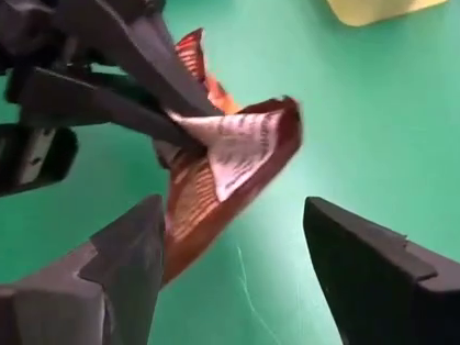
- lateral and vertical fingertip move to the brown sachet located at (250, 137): 0.005 m right, 0.017 m up
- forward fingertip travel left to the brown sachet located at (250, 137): 0.018 m
